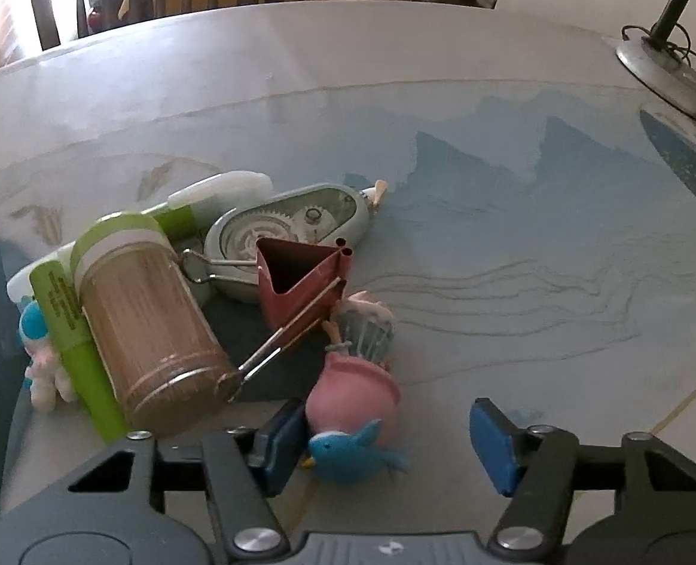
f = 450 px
Input: Find the tabletop and give the pixel.
Output: <544, 321>
Input: Now determine: point <427, 506> or point <255, 291>, which is farther from the camera?
Output: Farther: point <255, 291>
Input: Point to a blue bird.
Output: <344, 459>
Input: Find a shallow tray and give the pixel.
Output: I can't tell, because I don't see any shallow tray.
